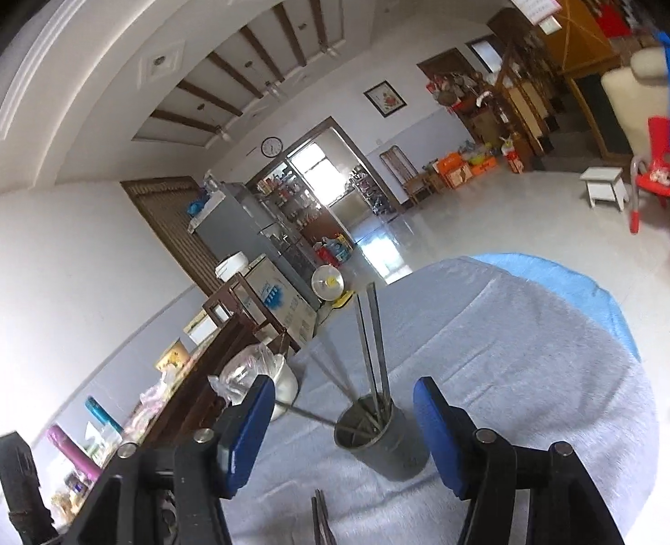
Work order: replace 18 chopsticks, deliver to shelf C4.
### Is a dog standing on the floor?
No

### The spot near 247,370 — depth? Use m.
0.576

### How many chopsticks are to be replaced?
18 chopsticks

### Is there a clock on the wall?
Yes, a round clock hangs on the wall near the doorway.

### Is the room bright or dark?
Bright

